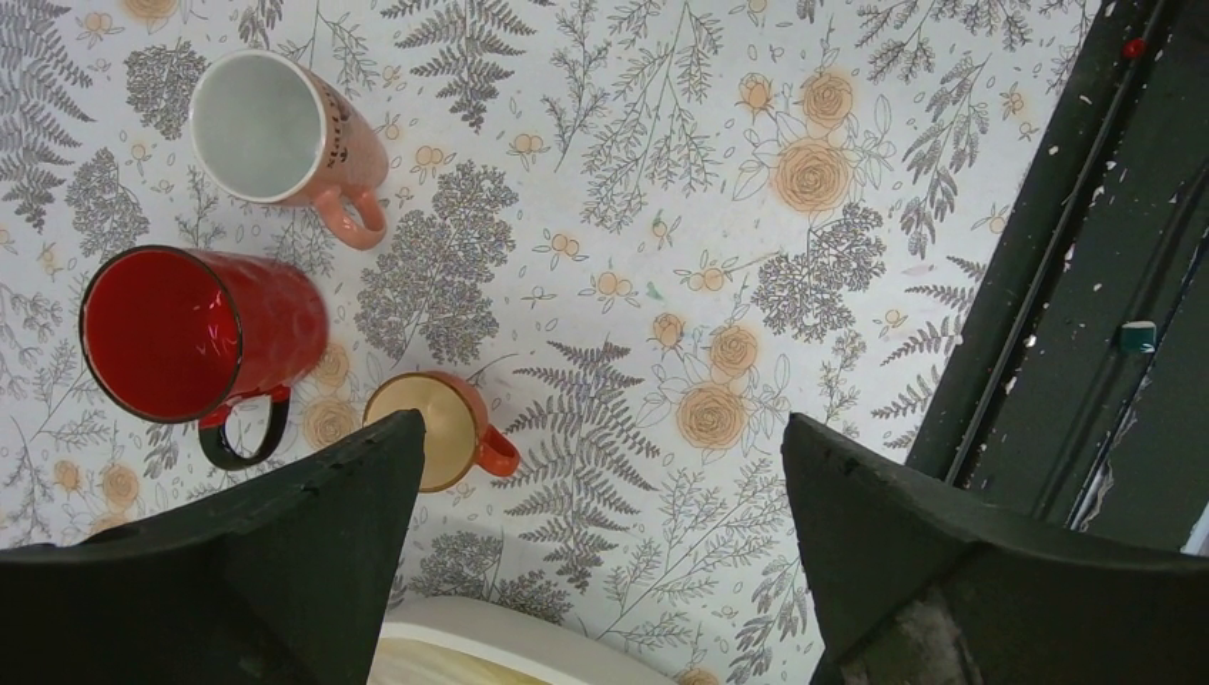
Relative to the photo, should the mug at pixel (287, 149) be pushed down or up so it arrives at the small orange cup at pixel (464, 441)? down
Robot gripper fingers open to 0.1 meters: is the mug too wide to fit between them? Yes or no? no
